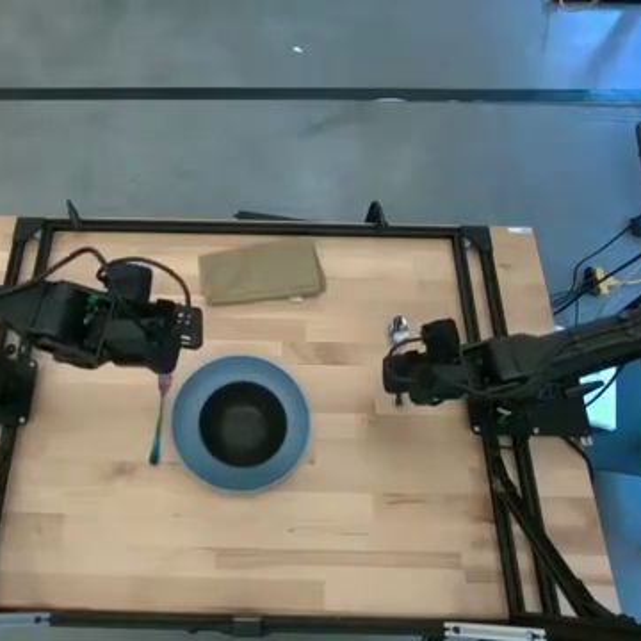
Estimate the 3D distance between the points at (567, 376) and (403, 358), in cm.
24.3
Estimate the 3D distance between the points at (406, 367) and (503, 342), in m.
0.17
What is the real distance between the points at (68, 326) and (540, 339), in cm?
62.7
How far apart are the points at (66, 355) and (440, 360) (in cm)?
58.8
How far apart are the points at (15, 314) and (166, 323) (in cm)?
16.4
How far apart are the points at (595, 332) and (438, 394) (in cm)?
21.8
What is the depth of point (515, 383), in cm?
80.1
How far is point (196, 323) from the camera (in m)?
0.72
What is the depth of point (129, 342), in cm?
63.1
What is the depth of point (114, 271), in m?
0.73
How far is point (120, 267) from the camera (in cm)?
73.1
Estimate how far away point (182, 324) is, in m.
0.73
